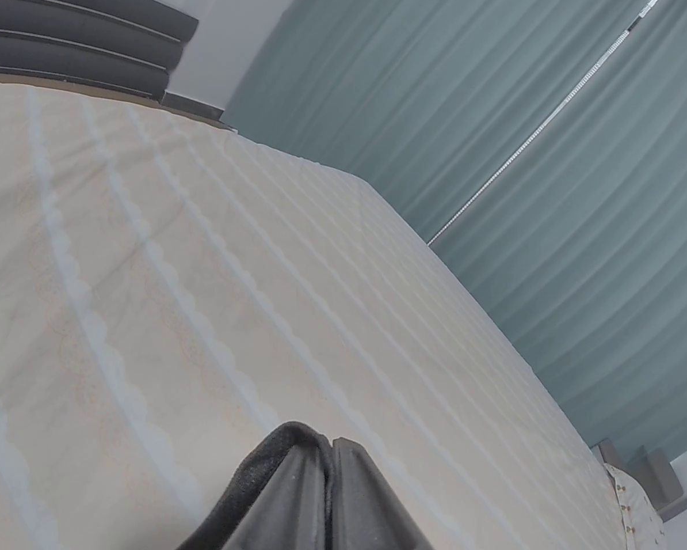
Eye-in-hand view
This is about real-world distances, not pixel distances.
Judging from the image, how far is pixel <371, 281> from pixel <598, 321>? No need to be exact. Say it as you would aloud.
One thousand one hundred ninety-three millimetres.
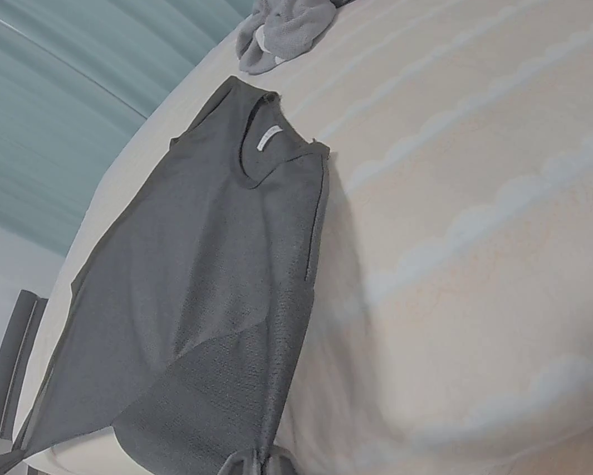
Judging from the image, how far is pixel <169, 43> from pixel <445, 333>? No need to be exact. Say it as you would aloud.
One thousand seven hundred sixty-seven millimetres.
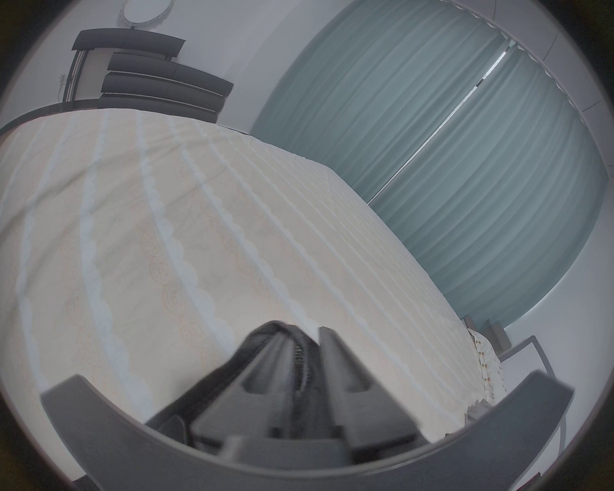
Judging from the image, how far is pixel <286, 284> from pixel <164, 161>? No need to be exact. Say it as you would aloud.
Two hundred fifty-four millimetres.
